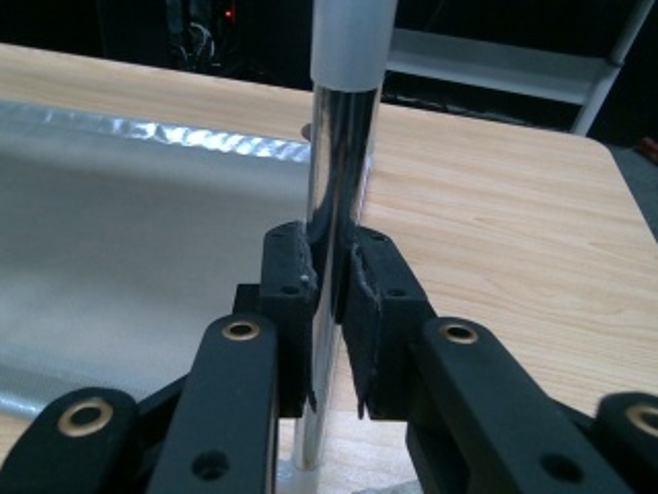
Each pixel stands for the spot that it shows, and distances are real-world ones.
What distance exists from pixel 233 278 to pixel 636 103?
2.018 metres

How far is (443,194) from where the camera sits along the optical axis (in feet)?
1.152

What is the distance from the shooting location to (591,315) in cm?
27.0

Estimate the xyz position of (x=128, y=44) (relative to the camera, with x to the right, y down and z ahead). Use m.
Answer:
(-0.647, -0.655, 1.382)

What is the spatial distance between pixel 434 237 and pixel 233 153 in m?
0.177

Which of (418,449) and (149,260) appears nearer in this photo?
(418,449)

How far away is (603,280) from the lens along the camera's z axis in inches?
11.62

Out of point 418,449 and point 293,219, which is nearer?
point 418,449

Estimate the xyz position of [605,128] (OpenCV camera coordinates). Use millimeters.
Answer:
(1089, -469, 1871)

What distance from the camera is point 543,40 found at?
158.2cm

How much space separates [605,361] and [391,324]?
0.721 feet

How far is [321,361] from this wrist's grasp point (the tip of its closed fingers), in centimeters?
2.2

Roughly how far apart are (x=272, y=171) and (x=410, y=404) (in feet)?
0.956

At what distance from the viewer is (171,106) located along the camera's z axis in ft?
1.400

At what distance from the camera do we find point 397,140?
41.1 centimetres

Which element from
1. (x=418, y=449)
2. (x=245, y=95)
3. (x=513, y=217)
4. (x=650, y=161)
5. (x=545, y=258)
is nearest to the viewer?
(x=418, y=449)

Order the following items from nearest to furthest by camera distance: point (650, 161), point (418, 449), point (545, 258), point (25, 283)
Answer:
point (418, 449) → point (25, 283) → point (545, 258) → point (650, 161)

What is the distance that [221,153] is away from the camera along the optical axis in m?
0.366

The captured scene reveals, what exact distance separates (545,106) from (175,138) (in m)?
1.753

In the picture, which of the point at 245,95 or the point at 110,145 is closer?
the point at 110,145

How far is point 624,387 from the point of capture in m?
0.235

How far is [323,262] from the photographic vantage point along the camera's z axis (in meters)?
0.095

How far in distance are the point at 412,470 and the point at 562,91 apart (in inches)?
66.02

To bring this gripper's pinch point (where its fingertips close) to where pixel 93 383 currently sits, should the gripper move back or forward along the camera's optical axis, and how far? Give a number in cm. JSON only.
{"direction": "forward", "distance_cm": 8.7}

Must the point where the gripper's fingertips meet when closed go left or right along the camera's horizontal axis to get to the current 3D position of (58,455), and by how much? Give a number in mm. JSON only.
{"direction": "left", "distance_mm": 29}

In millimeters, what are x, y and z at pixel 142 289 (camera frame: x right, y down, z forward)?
(-107, 24, 247)

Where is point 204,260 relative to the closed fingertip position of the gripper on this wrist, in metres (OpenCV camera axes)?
(-0.075, 0.002, 0.157)
